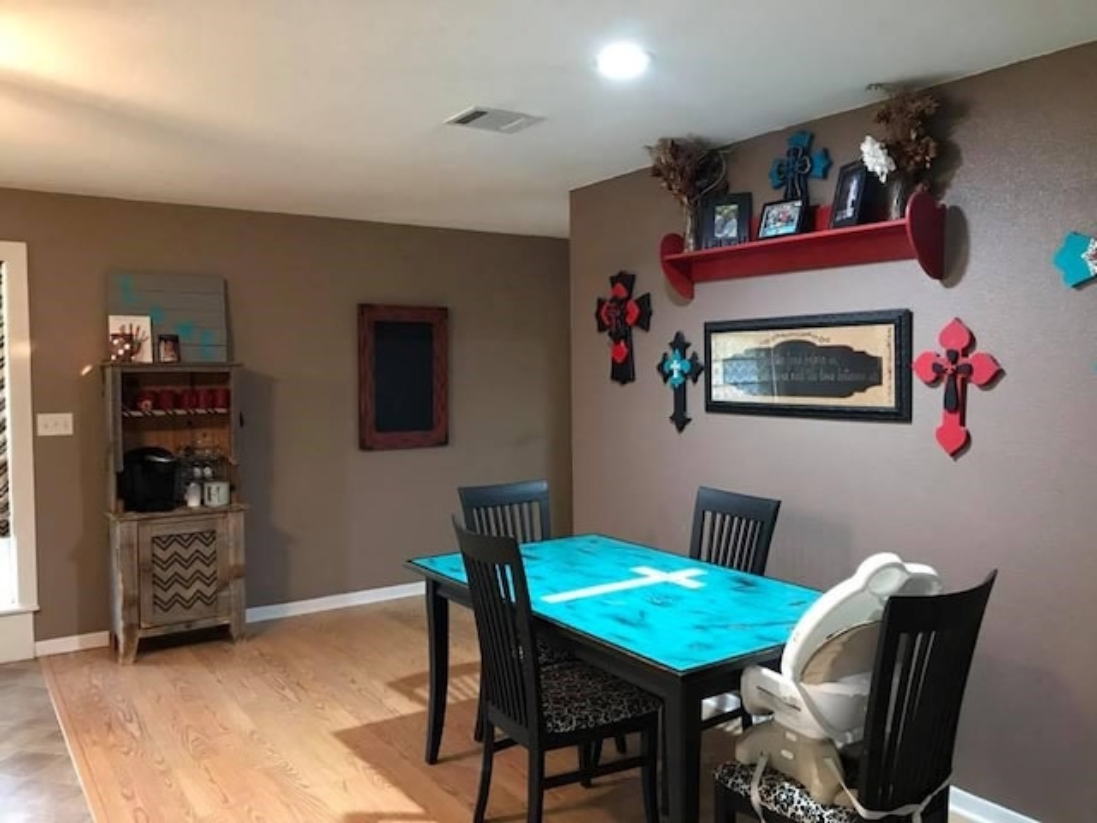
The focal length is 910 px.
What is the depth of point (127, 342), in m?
4.621
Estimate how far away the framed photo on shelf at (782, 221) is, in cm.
331.1
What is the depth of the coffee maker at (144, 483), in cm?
448.8
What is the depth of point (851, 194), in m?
3.048
